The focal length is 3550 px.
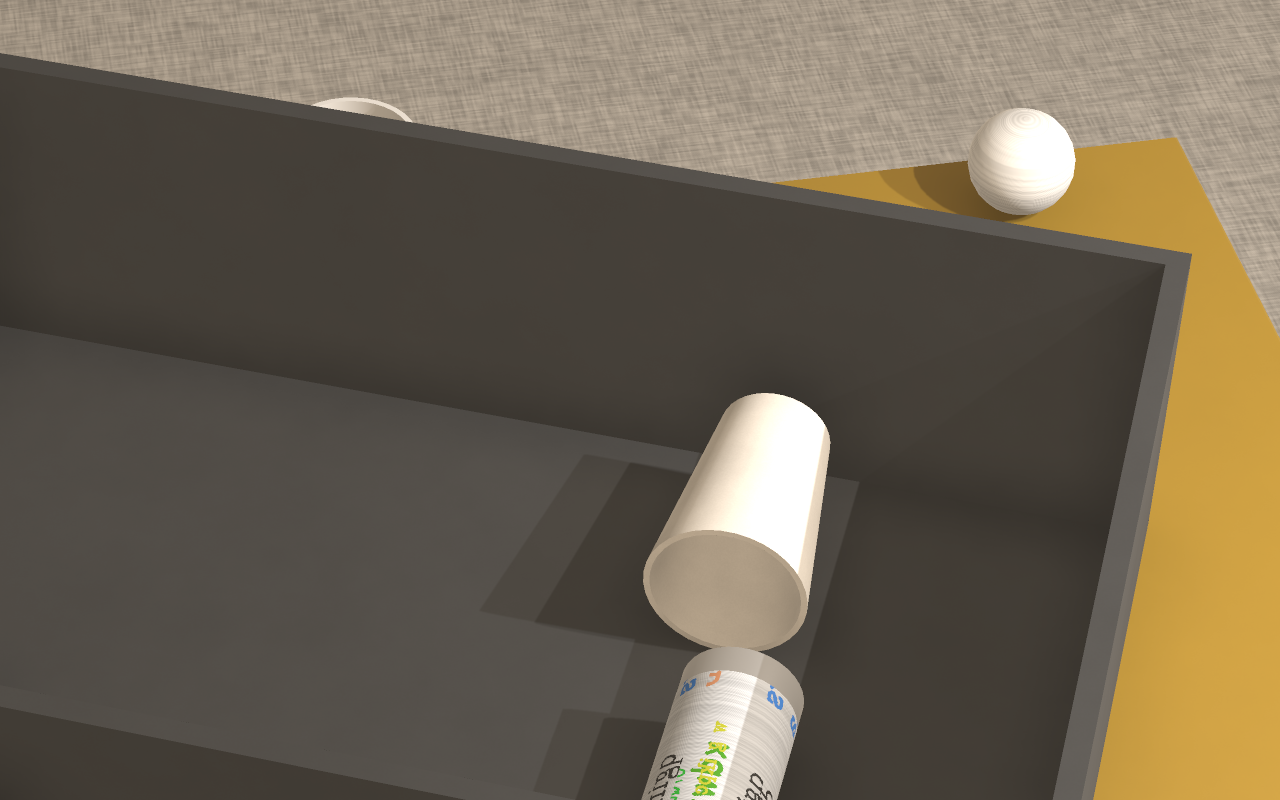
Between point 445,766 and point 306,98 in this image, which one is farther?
point 306,98

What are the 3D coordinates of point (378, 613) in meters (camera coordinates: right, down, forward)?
(-0.122, 0.100, 1.661)

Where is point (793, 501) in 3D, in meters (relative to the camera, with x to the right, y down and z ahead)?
(0.071, 0.047, 1.630)

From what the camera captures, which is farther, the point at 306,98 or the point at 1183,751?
the point at 306,98

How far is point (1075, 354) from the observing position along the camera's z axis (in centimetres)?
164.9

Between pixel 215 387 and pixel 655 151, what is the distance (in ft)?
4.644

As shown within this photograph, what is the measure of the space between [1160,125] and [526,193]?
5.344 ft

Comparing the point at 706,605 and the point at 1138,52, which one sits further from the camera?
the point at 1138,52

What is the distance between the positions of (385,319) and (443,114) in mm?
1467

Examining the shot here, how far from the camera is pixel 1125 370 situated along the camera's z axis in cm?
164.8

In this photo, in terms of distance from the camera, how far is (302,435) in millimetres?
1751

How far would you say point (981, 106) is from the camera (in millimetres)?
3215

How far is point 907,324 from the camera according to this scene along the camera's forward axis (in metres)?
1.661

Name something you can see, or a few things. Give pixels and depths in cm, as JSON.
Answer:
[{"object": "ball", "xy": [1021, 161], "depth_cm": 185.6}]

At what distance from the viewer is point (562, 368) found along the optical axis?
5.684 feet

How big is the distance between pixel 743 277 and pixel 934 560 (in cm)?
16.5

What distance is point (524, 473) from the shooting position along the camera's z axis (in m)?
1.734

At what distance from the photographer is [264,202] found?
1.708 metres
